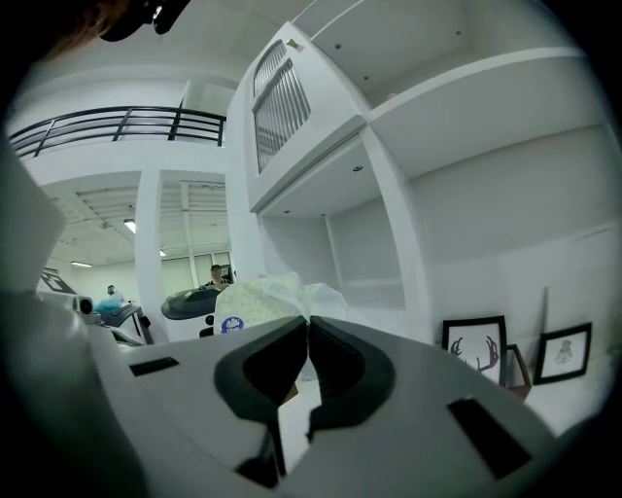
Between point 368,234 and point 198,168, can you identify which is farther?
point 198,168

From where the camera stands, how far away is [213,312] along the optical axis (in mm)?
654

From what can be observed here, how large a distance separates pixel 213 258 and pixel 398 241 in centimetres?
531.3

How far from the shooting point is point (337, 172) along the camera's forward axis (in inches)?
8.03

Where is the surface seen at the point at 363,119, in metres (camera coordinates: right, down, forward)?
(0.057, -0.140, 0.126)

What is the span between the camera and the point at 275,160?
23.8 centimetres

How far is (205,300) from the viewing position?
657mm

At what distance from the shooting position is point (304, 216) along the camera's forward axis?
39.0 cm

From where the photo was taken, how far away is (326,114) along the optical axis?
0.15 metres

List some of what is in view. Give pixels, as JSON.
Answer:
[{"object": "pack", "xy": [260, 297]}]

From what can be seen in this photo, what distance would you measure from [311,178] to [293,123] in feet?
0.35

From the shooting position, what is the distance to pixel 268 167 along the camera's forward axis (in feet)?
0.84

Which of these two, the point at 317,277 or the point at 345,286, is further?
the point at 345,286

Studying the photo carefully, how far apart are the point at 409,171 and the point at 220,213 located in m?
3.42

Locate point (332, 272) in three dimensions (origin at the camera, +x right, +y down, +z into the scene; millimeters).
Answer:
(66, 82, 452)

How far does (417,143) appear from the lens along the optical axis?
162 millimetres

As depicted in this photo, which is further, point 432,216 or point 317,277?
point 317,277

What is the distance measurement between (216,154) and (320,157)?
2.12 m
